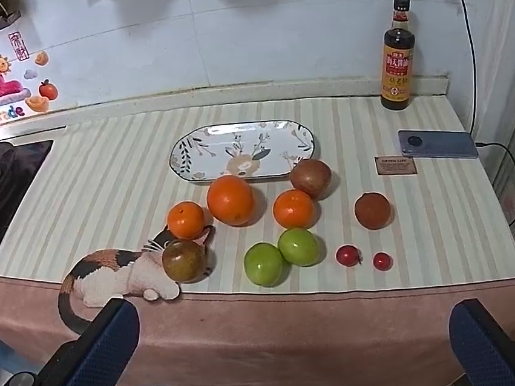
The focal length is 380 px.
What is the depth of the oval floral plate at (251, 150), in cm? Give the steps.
True size ≈ 28.4 cm
Opposite edges: (170, 155), (314, 146)
Size in the image = √((314 − 170)² + (155 − 146)²) = 144 px
Depth = focal length × true size / size in the image = 380 × 28.4 / 144 = 74.9 cm
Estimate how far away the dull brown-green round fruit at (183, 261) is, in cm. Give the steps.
True size ≈ 6.2 cm
Opposite edges: (183, 240), (183, 282)
Size in the image = 282 − 240 = 42 px
Depth = focal length × true size / size in the image = 380 × 6.2 / 42 = 56.1 cm
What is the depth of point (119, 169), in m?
0.737
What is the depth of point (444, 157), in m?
0.690
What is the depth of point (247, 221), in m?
0.623
